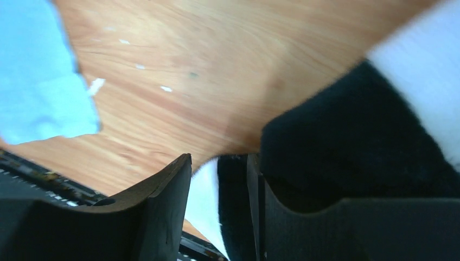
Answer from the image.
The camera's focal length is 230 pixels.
How far to the side of the end effector does the light blue cloth at (46, 103) lie? Reply in plain English. -> Looks like 16.3cm to the left.
Forward gap along the tool axis between gripper tips and the light blue cloth at (46, 103)? Reply in plain English. -> Around 7.5cm to go.
